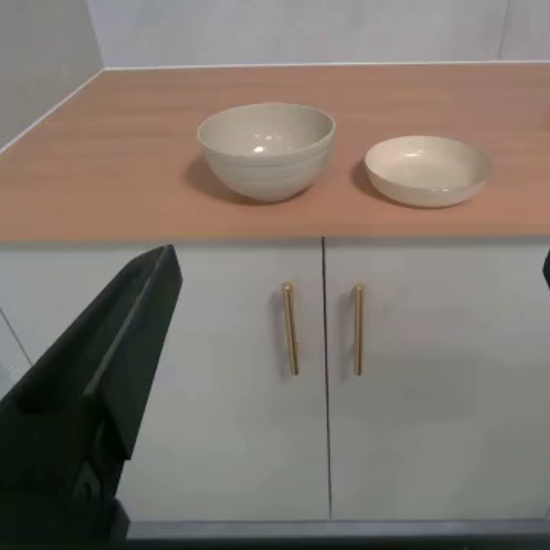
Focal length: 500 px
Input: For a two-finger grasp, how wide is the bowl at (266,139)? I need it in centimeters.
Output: 12.0
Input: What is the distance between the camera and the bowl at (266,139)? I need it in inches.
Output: 22.6
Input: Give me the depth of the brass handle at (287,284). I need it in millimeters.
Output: 552
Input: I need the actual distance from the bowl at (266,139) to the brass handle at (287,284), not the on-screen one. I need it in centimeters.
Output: 17.1
